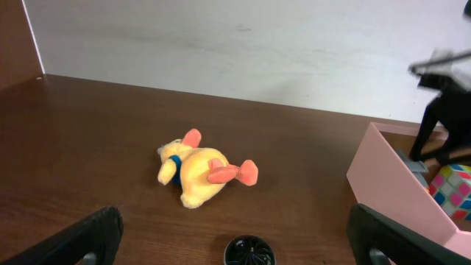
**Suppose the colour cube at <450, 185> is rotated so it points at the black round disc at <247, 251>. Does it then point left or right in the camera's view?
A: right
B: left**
B

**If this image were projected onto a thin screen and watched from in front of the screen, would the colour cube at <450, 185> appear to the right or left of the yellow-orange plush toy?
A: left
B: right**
B

